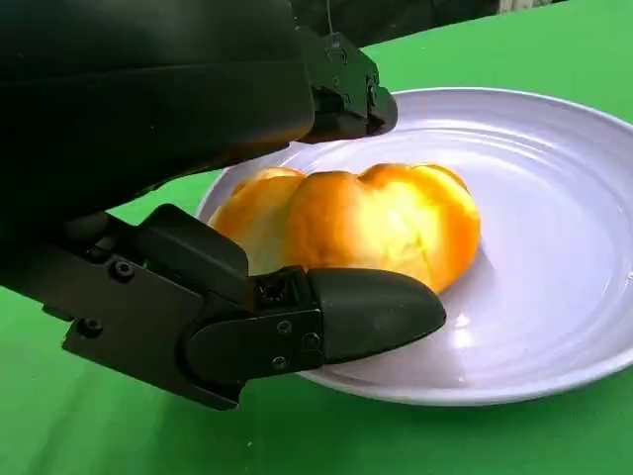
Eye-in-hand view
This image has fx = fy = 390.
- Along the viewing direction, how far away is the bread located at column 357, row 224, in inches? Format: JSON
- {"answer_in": 4.9}
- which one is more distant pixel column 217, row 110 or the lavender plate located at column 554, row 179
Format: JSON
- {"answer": "lavender plate located at column 554, row 179"}
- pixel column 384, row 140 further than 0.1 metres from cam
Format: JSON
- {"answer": true}
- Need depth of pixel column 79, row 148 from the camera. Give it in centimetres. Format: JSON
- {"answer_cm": 5.7}
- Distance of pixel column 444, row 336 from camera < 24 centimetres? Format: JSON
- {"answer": true}
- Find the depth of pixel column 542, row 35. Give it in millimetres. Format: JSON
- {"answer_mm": 362}
